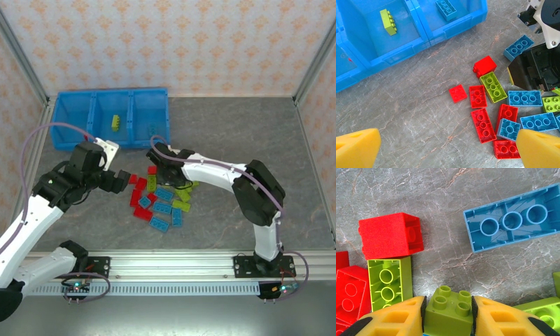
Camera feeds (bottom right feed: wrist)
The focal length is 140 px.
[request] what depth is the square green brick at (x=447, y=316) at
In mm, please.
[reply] 84 mm
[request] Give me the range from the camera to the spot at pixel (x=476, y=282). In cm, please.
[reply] 12.6 cm
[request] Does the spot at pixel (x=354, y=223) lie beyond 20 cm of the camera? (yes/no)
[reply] No
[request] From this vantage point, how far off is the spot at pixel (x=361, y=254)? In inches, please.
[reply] 5.7 in
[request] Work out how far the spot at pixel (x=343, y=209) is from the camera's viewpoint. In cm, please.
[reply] 14.2 cm
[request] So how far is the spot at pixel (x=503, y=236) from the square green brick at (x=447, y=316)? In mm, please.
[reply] 78 mm
